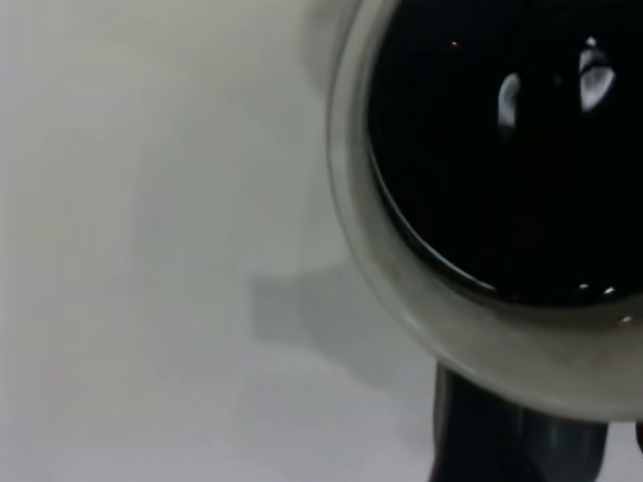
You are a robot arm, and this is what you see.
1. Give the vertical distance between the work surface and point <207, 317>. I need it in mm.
Its height is 0 millimeters.
